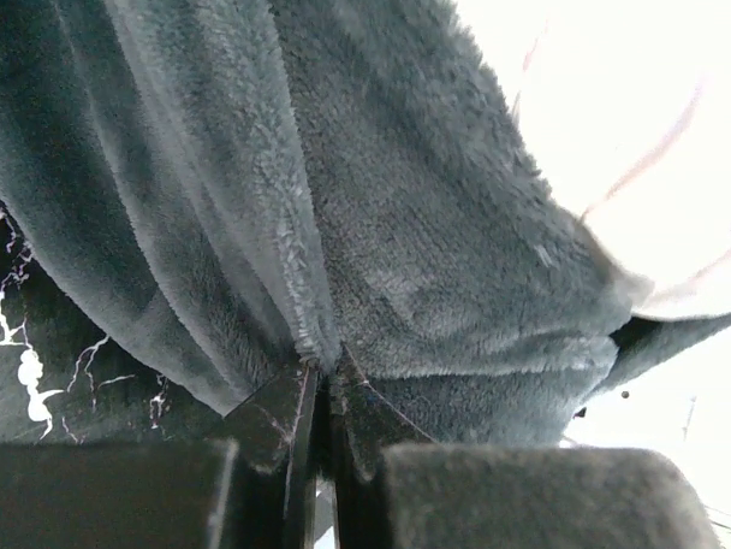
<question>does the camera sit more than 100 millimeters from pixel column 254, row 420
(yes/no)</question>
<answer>No.</answer>
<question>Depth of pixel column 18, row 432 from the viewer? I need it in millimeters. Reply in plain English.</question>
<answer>In camera coordinates, pixel column 18, row 432 has a depth of 174 millimeters.</answer>
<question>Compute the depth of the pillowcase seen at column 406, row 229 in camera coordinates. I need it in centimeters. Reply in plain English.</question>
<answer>From the lens, the pillowcase seen at column 406, row 229 is about 12 centimeters away.</answer>
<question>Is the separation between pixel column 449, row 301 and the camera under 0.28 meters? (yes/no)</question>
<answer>Yes.</answer>
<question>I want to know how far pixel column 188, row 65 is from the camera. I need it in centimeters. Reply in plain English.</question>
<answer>Relative to the camera, pixel column 188, row 65 sits at a depth of 10 centimeters.</answer>
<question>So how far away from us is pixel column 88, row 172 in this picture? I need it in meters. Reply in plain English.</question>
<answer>Looking through the camera, pixel column 88, row 172 is about 0.16 meters away.</answer>
